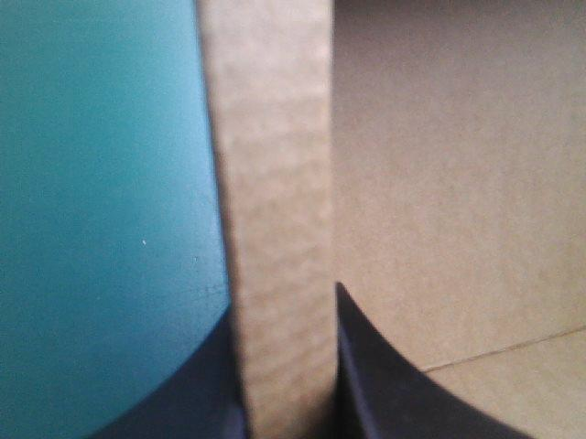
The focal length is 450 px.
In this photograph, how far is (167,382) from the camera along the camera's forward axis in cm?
7.4

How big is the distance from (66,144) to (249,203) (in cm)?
35.3

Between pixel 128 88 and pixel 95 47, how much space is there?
0.05 meters

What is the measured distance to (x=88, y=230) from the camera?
345 millimetres

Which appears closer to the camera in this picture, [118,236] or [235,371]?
[235,371]

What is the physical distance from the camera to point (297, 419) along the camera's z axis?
78mm

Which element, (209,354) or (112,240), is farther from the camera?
(112,240)

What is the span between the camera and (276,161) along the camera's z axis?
63 mm

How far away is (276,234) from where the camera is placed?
2.59 inches

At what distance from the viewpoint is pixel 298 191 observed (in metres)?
0.07

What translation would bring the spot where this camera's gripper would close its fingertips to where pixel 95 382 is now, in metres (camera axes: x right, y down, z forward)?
(-0.132, 0.094, 0.188)

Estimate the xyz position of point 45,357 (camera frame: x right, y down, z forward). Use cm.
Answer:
(-16.5, 10.9, 30.9)

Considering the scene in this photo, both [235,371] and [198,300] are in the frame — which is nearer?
[235,371]

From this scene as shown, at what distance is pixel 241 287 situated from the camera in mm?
65

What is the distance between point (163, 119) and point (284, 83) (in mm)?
350

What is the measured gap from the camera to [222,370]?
7.7 cm

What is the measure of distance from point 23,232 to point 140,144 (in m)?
0.11

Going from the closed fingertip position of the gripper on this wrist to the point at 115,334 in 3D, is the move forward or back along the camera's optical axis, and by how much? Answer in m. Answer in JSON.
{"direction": "forward", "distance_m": 0.201}

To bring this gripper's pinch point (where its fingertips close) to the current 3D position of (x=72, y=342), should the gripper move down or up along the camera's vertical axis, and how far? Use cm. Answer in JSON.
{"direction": "down", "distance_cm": 6.9}

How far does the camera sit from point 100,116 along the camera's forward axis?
38.0cm

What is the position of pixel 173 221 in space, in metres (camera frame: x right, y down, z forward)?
(-0.091, 0.020, 0.358)

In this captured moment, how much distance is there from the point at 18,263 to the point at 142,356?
0.367 feet

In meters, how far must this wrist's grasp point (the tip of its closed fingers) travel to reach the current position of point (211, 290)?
0.23

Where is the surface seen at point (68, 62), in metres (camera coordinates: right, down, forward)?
(-0.191, -0.116, 0.395)

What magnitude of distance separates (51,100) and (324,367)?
0.38 metres
